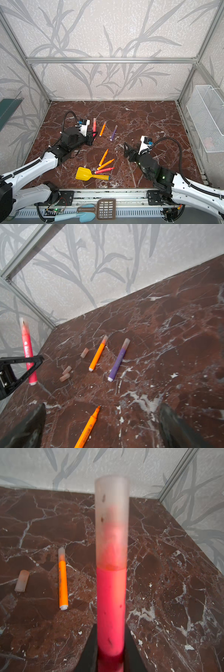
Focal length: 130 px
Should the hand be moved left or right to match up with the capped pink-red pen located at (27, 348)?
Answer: left
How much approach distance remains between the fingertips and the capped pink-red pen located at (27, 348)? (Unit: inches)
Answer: 6.4
